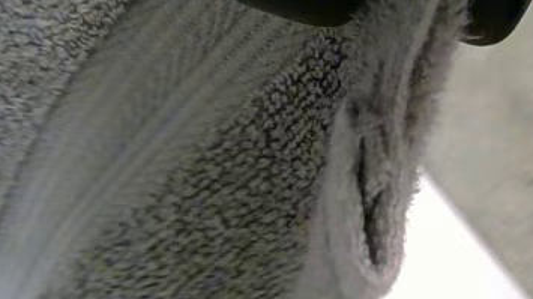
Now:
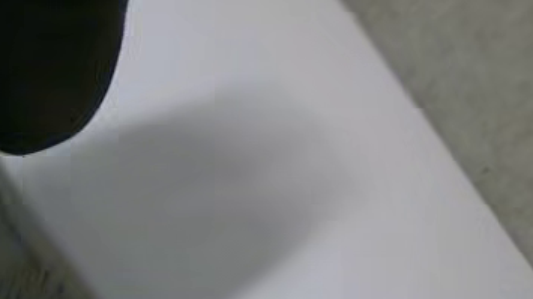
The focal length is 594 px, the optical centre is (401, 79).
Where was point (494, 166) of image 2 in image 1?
[479, 207]
